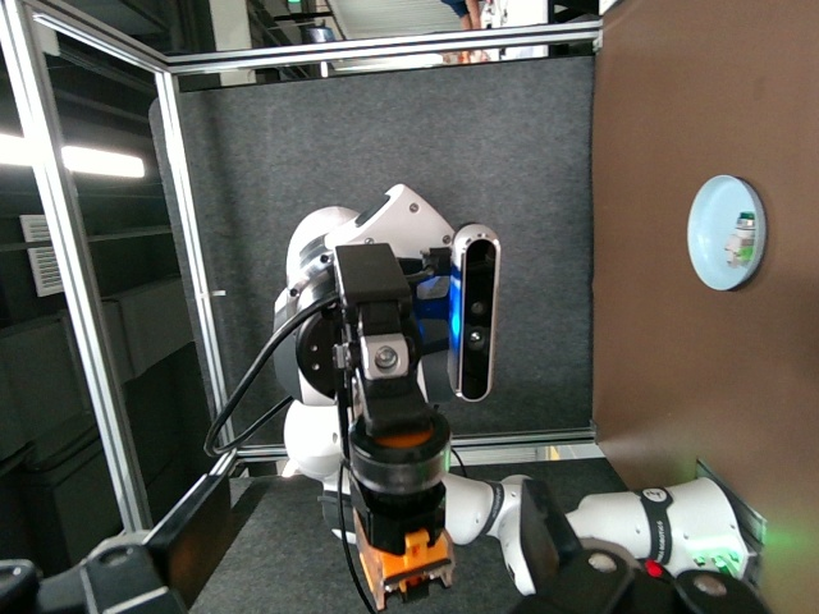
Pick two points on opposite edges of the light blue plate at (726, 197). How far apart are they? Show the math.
True span ≈ 18.0 cm
Edge pixels: (726, 175), (726, 289)
Span in pixels = 289 − 175 = 114 px
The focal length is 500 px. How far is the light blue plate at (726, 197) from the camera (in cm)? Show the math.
Distance from the camera = focal length × true span / span in pixels = 500 × 18.0 / 114 = 78.9 cm
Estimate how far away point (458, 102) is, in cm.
142.1
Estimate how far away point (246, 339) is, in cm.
159.5
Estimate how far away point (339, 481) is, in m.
0.603
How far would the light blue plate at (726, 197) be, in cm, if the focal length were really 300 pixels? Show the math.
Distance from the camera = focal length × true span / span in pixels = 300 × 18.0 / 114 = 47.4 cm
